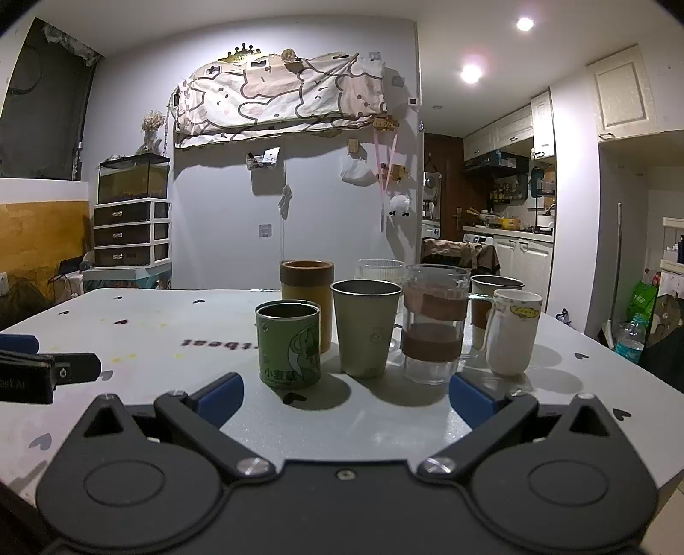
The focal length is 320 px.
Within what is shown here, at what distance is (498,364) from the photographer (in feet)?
1.150

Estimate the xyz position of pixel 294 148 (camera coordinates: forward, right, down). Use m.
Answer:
(1.216, -0.228, -0.616)

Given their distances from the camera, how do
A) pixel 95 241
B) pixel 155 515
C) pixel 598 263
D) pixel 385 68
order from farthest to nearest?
pixel 598 263, pixel 385 68, pixel 95 241, pixel 155 515

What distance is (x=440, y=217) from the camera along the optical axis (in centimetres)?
331.3

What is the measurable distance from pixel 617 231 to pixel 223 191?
203.1cm

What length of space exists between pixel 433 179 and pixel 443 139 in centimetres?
50.5

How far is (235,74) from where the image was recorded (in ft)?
3.599

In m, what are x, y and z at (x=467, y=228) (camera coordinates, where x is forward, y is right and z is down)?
(3.168, 1.254, -0.719)

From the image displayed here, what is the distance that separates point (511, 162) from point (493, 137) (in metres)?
0.288

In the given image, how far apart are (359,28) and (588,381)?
1.580m

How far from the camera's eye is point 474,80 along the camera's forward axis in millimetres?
1683

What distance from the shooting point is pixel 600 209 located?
4.088 ft

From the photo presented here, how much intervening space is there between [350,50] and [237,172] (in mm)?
762

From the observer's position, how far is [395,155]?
1233 millimetres

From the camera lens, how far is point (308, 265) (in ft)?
1.417

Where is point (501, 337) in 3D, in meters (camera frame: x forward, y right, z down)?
(0.340, 0.178, 0.048)

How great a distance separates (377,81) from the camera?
110.2cm

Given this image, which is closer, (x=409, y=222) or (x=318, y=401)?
(x=318, y=401)

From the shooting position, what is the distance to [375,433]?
255mm

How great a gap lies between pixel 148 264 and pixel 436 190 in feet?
9.729

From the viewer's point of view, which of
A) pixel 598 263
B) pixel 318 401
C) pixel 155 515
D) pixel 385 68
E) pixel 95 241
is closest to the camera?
pixel 155 515

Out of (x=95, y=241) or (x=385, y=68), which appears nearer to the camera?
(x=95, y=241)
